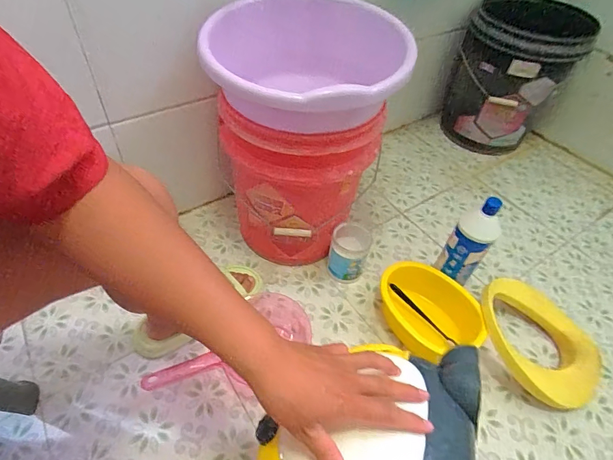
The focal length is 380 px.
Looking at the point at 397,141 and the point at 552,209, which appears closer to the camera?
the point at 552,209

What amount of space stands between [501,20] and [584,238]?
2.022 ft

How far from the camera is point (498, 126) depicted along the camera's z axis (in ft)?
3.78

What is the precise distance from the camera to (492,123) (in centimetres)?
115.4

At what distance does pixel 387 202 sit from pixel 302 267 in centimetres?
33.0

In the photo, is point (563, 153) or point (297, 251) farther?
point (563, 153)

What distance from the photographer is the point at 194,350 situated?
2.377ft

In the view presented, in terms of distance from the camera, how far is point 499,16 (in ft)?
3.40

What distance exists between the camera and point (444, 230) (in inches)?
38.48

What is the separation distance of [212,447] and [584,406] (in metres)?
0.68

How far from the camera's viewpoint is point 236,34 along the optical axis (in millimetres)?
896

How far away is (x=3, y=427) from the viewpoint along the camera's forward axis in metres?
0.62

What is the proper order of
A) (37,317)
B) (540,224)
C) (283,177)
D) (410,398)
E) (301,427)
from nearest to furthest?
(301,427)
(410,398)
(283,177)
(37,317)
(540,224)

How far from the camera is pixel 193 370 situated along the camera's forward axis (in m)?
0.63

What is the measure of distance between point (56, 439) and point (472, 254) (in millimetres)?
811

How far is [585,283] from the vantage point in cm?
93.2

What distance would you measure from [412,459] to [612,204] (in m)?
1.17

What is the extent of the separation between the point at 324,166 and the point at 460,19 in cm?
117.8

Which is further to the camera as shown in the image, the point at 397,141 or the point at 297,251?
the point at 397,141

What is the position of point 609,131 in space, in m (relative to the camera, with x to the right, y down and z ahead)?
(0.952, -0.309, 1.241)

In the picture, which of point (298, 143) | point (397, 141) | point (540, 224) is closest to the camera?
point (298, 143)

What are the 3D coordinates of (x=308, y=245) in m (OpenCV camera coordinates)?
(0.002, 0.035, 0.814)

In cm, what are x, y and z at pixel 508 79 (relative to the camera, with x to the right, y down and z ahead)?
(54.2, -40.7, 104.7)
